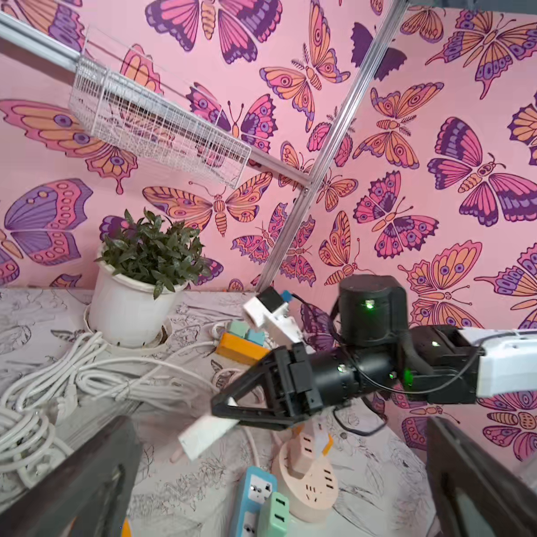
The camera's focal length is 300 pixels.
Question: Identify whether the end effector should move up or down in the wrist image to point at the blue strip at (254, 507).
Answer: It has to go down to point at the blue strip at (254, 507).

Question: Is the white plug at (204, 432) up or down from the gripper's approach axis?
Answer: In the gripper's frame, the vertical direction toward the white plug at (204, 432) is down.

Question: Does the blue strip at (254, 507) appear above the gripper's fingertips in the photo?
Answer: No.

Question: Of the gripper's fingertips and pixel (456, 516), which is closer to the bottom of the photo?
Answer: Pixel (456, 516) is closer to the bottom edge than the gripper's fingertips.

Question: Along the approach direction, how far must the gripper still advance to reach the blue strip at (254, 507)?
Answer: About 15.1 cm.

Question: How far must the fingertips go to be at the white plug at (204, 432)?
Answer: 23.7 cm from the fingertips.

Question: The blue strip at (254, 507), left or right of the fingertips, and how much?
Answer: Probably 3.8 cm left.

